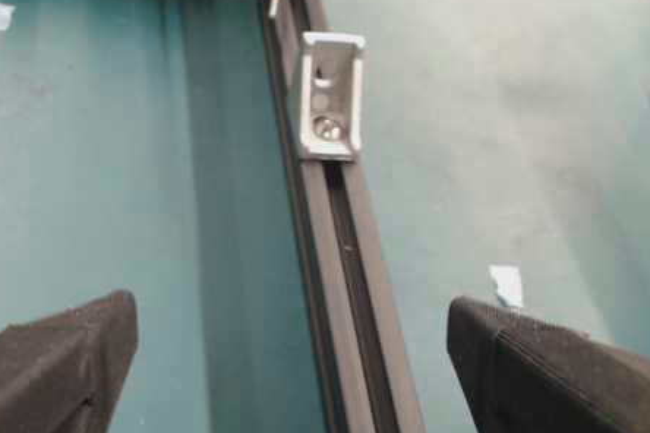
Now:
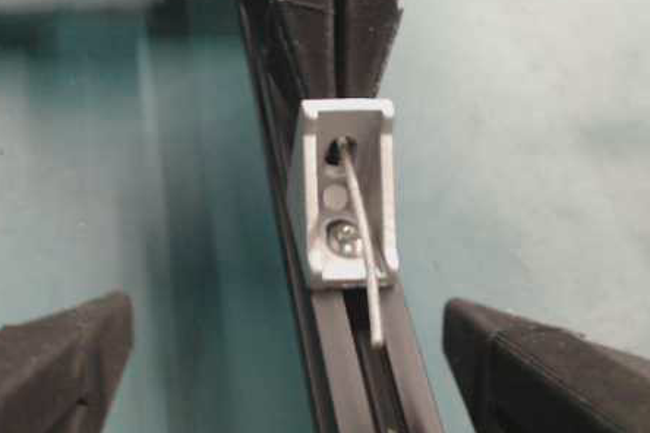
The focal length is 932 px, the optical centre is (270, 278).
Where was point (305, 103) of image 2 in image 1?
[305, 33]
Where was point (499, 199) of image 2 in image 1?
[439, 130]
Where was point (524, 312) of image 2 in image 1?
[449, 208]
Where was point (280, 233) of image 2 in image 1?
[279, 134]
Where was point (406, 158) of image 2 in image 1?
[372, 96]
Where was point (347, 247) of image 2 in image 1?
[326, 134]
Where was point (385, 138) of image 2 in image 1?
[358, 62]
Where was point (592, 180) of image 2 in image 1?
[509, 122]
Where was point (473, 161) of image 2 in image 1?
[422, 102]
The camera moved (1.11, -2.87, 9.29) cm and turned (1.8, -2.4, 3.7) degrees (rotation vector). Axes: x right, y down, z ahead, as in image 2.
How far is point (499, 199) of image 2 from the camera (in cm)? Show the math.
In image 1: (439, 130)
Lens distortion: small
Without the rotation = (439, 130) rotated by (-1.8, 2.4, -3.7) degrees = (470, 147)
Disparity in y = 147 - 199 = -52 px
Pixels from centre = 147 - 278 = -131 px
Depth = (focal length × move down - pixels from centre × move ahead) / disparity = (932 × (-2.87) - (-131) × 9.29) / (-52) = (-2674.84 - (-1216.99)) / (-52) = -1457.85 / (-52) = 28.0 cm
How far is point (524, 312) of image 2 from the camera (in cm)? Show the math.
In image 1: (449, 208)
Lens distortion: small
Without the rotation = (449, 208) rotated by (-1.8, 2.4, -3.7) degrees = (485, 224)
Disparity in y = 224 - 312 = -88 px
Pixels from centre = 224 - 278 = -54 px
Depth = (focal length × move down - pixels from centre × move ahead) / disparity = (932 × (-2.87) - (-54) × 9.29) / (-88) = (-2674.84 - (-501.66)) / (-88) = -2173.18 / (-88) = 24.7 cm
